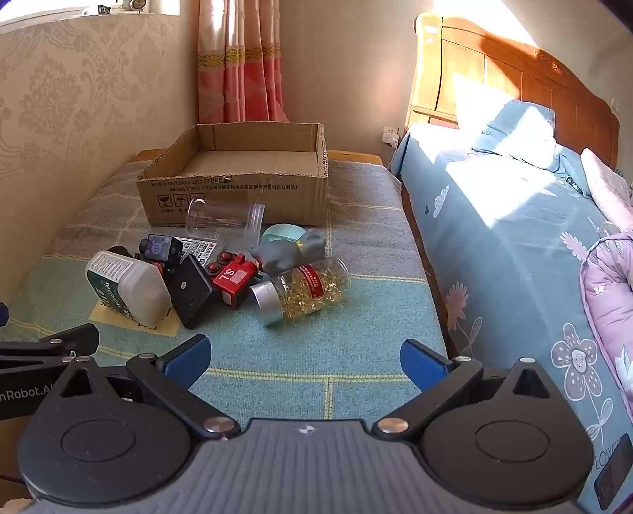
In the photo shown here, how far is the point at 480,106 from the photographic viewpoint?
3.461 ft

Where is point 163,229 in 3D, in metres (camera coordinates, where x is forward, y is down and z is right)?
(0.380, -0.058, -0.201)

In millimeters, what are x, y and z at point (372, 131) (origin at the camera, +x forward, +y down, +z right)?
(1477, -772, 373)

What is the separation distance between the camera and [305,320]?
290mm

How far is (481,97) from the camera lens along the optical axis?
1046 mm

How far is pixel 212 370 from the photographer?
0.244 meters

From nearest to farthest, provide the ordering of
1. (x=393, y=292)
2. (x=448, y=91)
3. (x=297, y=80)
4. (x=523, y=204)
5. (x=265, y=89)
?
(x=393, y=292) → (x=523, y=204) → (x=265, y=89) → (x=448, y=91) → (x=297, y=80)

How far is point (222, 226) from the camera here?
342 millimetres

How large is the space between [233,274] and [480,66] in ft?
5.149

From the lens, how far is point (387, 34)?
3.513 ft

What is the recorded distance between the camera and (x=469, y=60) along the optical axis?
1005mm

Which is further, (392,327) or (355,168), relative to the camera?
(355,168)

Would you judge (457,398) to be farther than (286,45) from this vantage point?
No

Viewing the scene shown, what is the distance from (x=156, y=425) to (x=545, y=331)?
61.7 cm

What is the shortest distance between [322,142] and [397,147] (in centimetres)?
108.3

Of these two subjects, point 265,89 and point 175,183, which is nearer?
point 175,183

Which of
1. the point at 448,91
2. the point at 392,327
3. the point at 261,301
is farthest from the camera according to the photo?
the point at 448,91

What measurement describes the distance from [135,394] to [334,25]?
1.593 m

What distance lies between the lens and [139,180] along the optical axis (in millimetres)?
333

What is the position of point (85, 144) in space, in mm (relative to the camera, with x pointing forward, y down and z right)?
(398, -235, -409)

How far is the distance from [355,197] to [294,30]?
4.042ft

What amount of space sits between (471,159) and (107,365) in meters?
1.219

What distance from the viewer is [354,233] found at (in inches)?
15.43
